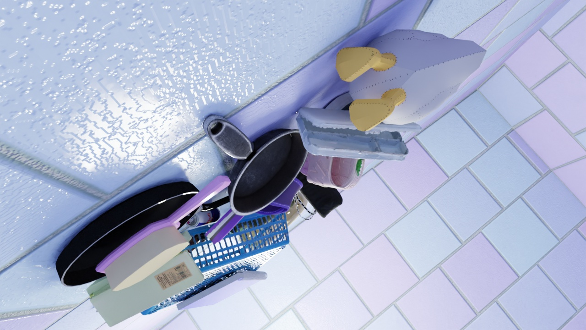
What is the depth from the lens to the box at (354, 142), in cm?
72.9
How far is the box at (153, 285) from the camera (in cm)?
74.7
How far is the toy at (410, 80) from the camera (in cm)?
67.0
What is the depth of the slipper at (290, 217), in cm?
126.4
